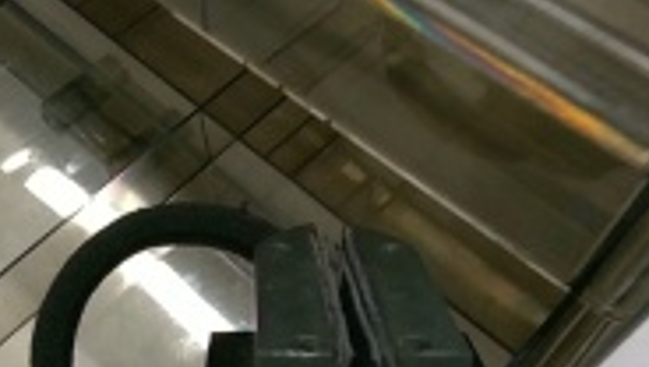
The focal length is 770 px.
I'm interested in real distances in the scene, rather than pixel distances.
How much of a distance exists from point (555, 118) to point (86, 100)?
16.3 cm

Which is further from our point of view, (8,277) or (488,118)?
(8,277)

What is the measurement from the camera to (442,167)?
0.112 metres

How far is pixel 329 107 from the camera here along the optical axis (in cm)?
12.1

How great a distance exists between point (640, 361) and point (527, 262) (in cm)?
9.1

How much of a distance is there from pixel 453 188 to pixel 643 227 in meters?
0.024

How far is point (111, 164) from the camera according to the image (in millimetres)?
207

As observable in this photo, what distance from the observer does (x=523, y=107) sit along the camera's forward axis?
0.091 metres

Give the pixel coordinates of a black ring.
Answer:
(100, 301)

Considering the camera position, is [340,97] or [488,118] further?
[340,97]

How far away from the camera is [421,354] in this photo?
0.073m

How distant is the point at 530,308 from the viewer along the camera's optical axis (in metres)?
0.117

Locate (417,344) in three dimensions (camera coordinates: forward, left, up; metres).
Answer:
(0.075, -0.009, -0.016)

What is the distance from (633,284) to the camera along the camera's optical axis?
9.6cm

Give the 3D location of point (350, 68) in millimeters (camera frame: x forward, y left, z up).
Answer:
(111, -4, 16)

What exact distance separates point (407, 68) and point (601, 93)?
26mm

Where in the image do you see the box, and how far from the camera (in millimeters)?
(47, 118), 216 millimeters

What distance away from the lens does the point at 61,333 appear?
3.67 inches
